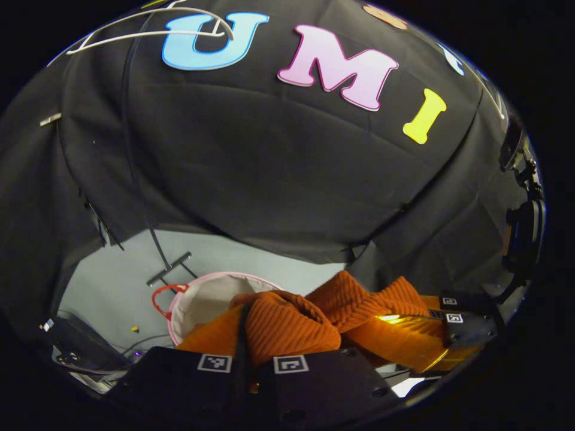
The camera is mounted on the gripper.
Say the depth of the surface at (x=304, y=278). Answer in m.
I'd estimate 1.097 meters.
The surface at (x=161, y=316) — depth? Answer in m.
Maybe 0.681 meters.
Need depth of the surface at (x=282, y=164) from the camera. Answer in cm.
Estimated at 66.9 centimeters.
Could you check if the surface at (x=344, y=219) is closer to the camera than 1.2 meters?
Yes
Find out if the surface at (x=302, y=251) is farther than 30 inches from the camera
Yes
